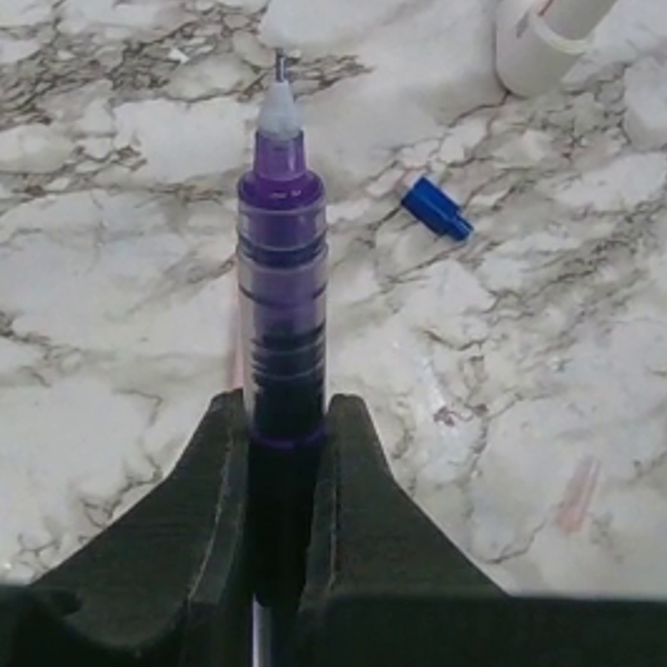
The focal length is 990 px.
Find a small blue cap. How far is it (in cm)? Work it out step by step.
Location: (425, 199)
Edges: (409, 188), (468, 235)
Size in the image = √((468 − 409)² + (235 − 188)²) = 75 px
Actual size ≈ 3.4 cm
Distance from the camera = focal length × actual size / size in the image = 990 × 3.4 / 75 = 44.9 cm
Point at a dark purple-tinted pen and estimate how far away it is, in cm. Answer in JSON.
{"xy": [279, 191], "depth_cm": 9.9}
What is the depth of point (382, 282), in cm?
42.6
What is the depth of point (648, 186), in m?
0.496
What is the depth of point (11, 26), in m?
0.417
